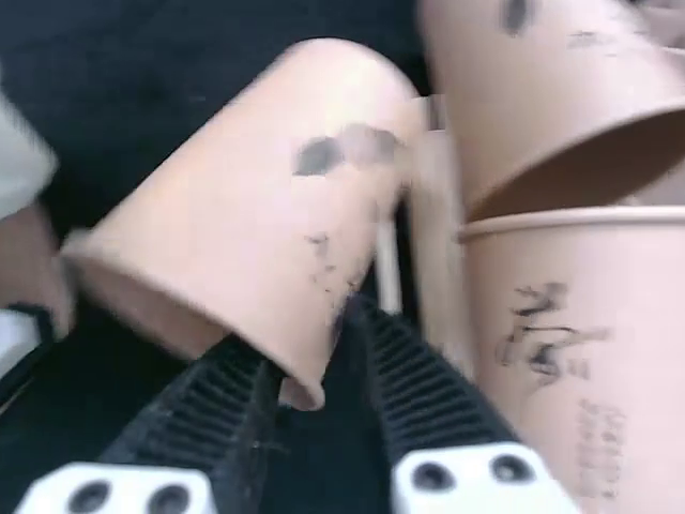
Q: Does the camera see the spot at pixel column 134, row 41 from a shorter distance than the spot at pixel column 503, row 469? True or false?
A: False
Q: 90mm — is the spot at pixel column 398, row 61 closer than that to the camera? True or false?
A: False
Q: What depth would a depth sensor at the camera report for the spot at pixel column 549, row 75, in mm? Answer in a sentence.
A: Along the camera's viewing axis, the spot at pixel column 549, row 75 is 130mm out.
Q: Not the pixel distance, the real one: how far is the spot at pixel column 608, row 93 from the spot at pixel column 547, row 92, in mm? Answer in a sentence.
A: The spot at pixel column 547, row 92 lies at a distance from the spot at pixel column 608, row 93 of about 14mm.
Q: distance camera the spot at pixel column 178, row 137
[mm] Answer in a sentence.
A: The spot at pixel column 178, row 137 appears at a camera distance of 179mm.
